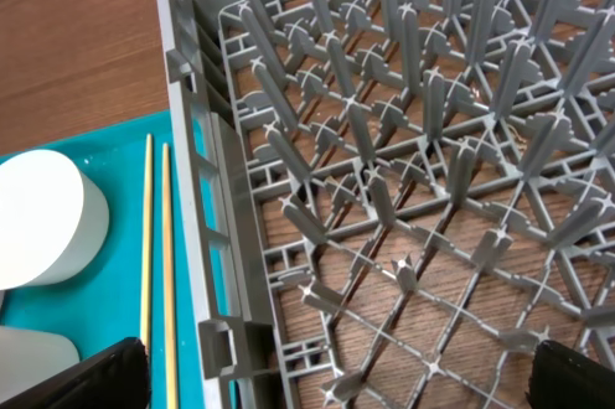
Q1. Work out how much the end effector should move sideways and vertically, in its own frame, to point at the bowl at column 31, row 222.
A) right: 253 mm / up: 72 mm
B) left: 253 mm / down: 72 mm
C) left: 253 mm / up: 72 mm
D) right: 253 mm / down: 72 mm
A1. B) left: 253 mm / down: 72 mm

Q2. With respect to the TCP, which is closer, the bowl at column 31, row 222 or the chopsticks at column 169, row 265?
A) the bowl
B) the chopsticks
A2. B) the chopsticks

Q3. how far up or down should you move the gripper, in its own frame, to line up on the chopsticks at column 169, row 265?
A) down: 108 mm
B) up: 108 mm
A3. A) down: 108 mm

